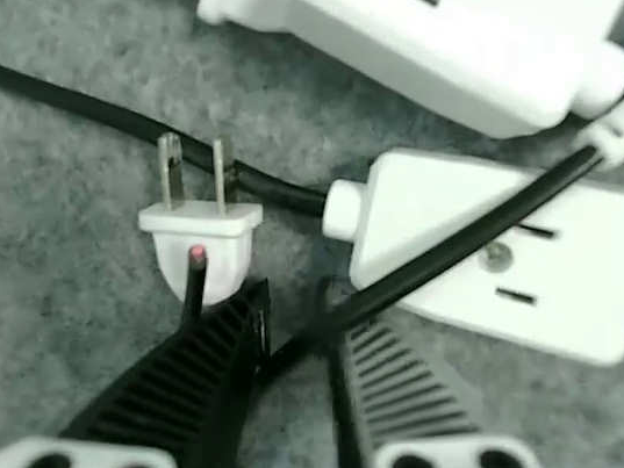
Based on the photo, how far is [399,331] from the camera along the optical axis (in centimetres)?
10.6

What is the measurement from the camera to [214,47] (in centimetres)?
11.2

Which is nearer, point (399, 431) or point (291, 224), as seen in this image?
point (399, 431)

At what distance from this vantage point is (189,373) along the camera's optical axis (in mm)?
97

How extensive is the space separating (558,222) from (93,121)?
10.2 cm

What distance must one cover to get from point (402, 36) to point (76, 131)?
0.279ft

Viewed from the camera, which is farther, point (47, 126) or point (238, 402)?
point (47, 126)

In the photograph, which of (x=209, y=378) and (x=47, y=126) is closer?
(x=209, y=378)

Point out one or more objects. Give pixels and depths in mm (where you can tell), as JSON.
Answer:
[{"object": "loose two-prong plug", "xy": [202, 240], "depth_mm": 104}, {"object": "black cable", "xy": [435, 261]}]

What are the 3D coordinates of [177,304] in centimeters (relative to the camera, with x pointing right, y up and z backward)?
(-3.4, -1.8, -13.1)

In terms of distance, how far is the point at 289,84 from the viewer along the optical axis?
0.362 feet

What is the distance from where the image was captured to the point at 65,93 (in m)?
0.12

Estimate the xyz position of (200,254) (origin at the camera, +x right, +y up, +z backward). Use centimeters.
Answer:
(-2.2, -0.4, -10.2)

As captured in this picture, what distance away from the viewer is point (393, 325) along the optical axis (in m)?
0.11

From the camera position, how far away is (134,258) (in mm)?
130

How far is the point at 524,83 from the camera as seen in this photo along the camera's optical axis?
3.15 inches

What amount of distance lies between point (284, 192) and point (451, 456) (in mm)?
59
